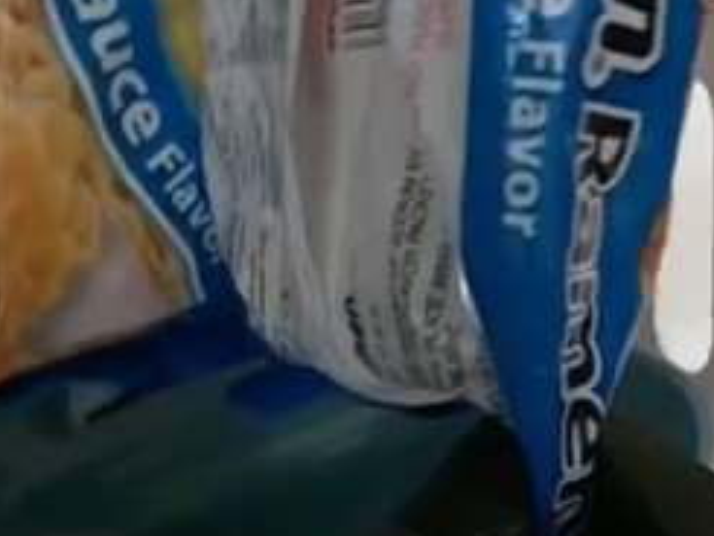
Find the distance between the spot at pixel (246, 450) and the camera. Measure in centimeters. 21
Are the camera and the spot at pixel (625, 190) separated by more than 6 centimetres? yep
Estimate the camera's range to the spot at pixel (610, 318). Measure in centimeters. 8
Along the viewing direction, how far away is the spot at pixel (403, 295) in centimeters? 9
